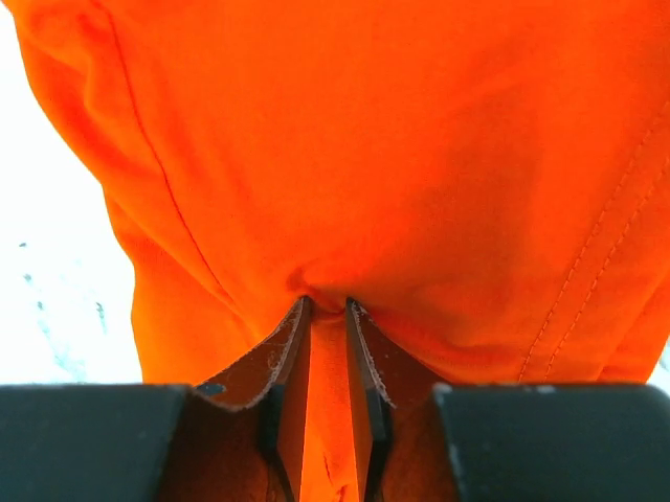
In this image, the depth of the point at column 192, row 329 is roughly 7.0 inches.
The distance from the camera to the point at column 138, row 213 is 6.6 inches.
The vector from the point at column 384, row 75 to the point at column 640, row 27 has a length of 2.5 inches.
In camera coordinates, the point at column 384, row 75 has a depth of 4.8 inches.
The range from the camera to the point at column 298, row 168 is 5.5 inches.
